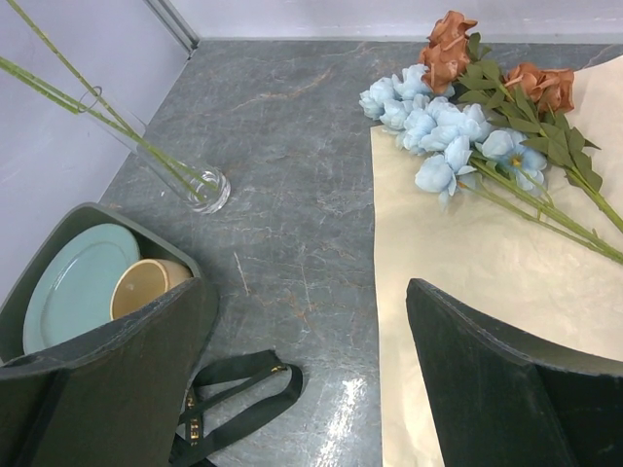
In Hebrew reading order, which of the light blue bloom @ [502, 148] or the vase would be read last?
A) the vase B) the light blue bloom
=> A
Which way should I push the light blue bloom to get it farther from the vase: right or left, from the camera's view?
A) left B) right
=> B
